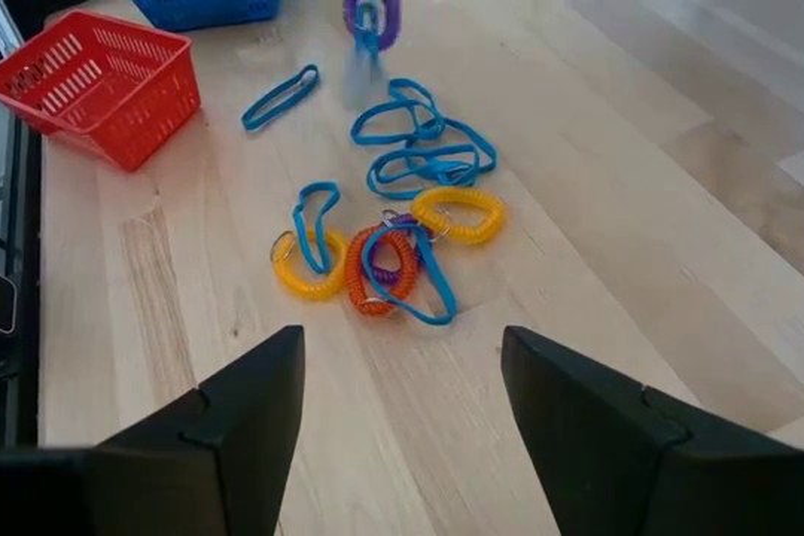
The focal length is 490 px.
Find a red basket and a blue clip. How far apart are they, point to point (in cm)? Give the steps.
Red basket: pixel (96, 82), depth ≈ 45.9 cm
Blue clip: pixel (304, 81), depth ≈ 41.9 cm
Gap in the image plane ≈ 20.5 cm
Depth gap = 45.9 − 41.9 = 4.0 cm
Total distance = √(gap in the image plane² + depth gap²) = √(20.5² + 4.0²) = 20.9 cm
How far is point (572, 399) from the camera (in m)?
0.077
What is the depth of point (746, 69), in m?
0.349
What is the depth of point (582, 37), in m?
0.395
